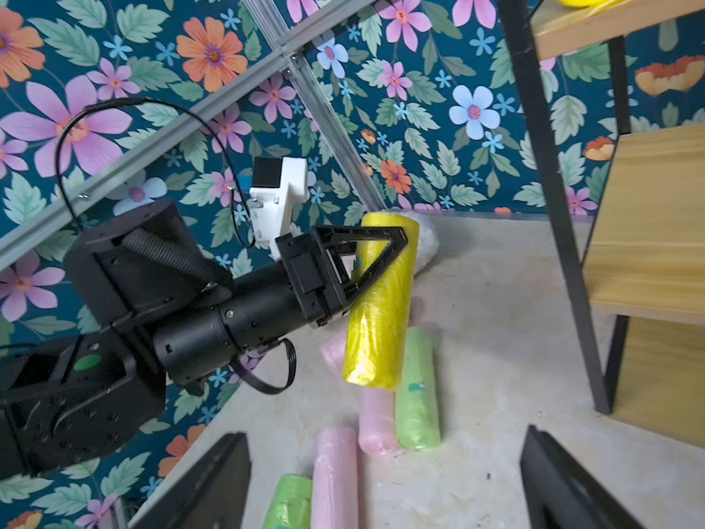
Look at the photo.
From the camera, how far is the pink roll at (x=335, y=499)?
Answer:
38.4 centimetres.
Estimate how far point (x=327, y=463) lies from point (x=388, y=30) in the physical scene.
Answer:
57.5 centimetres.
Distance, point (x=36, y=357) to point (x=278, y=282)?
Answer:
15.7 centimetres.
